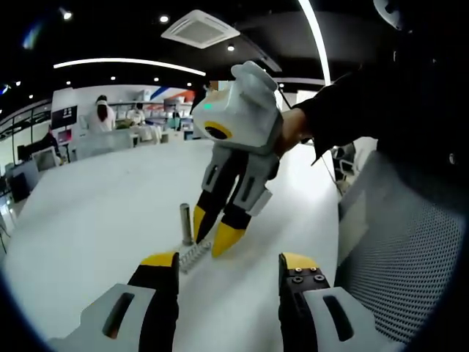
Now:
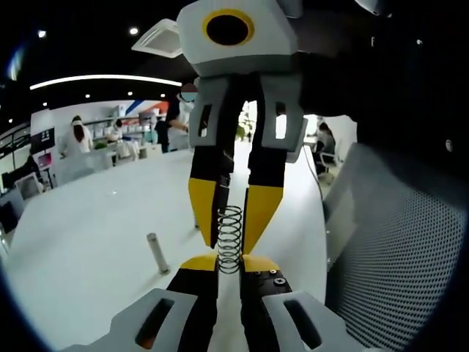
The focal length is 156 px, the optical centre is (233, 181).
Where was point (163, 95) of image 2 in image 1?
[189, 84]
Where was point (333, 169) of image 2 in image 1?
[350, 177]
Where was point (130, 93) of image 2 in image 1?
[156, 79]
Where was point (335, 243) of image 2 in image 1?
[346, 243]
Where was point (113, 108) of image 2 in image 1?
[138, 92]
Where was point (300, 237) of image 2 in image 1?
[316, 233]
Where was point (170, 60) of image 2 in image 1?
[199, 50]
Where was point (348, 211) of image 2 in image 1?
[361, 215]
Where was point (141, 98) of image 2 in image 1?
[166, 85]
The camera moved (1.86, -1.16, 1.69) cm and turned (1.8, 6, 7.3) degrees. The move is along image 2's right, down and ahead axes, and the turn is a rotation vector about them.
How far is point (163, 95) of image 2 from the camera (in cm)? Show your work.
Match in image 1: (189, 84)
Lens distortion: too large to triangulate
Depth ~ 431.9 cm
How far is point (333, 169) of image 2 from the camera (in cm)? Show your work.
Match in image 1: (350, 177)
Lens distortion: too large to triangulate
Depth ~ 322.5 cm
